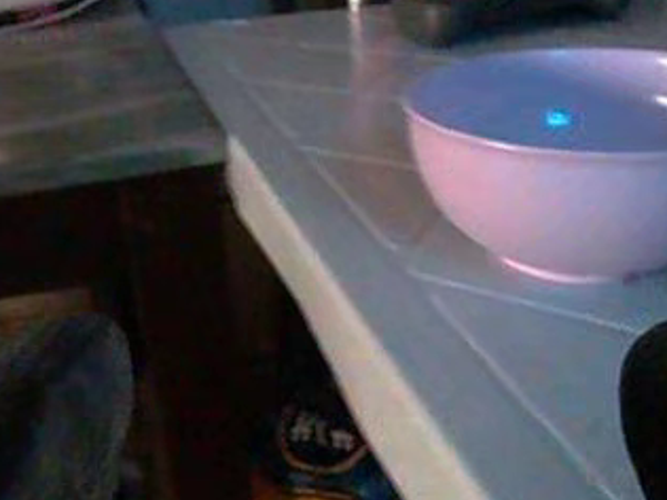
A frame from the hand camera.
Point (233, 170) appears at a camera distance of 19.0 in.
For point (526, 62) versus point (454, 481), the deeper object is point (526, 62).
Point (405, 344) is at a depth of 11.1 in.
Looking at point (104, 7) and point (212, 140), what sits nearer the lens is point (212, 140).
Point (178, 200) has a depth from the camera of 19.4 in.
